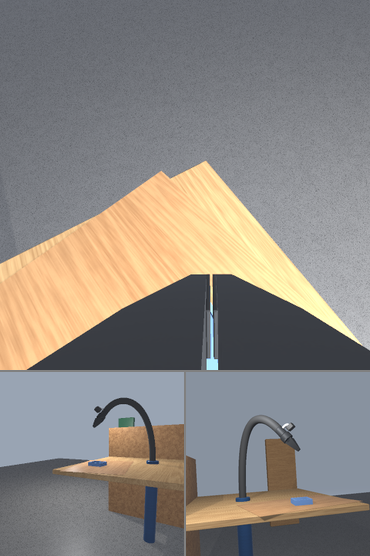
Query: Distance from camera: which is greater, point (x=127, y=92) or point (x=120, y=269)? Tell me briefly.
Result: Ranking point (x=127, y=92) and point (x=120, y=269) by depth, the farther comes out as point (x=127, y=92).
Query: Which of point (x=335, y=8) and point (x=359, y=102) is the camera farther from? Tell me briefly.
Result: Out of point (x=335, y=8) and point (x=359, y=102), the one further from the camera is point (x=335, y=8).
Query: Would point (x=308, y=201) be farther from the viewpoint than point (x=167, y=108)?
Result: no
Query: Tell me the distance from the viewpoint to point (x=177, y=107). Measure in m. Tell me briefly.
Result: The camera is separated from point (x=177, y=107) by 1.60 meters.
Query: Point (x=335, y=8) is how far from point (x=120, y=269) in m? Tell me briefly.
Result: Point (x=120, y=269) and point (x=335, y=8) sit about 2.75 meters from each other.
